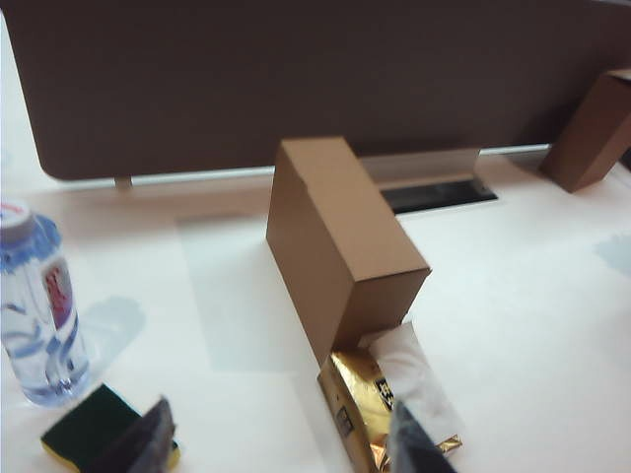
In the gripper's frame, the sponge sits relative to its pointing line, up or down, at 279 mm down.
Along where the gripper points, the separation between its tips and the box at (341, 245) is 329 mm.
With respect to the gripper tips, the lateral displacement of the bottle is 217 mm to the left.
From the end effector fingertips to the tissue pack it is 395 mm.
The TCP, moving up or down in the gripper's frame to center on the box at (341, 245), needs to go 148 mm down.
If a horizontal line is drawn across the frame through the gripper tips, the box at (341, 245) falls above it.
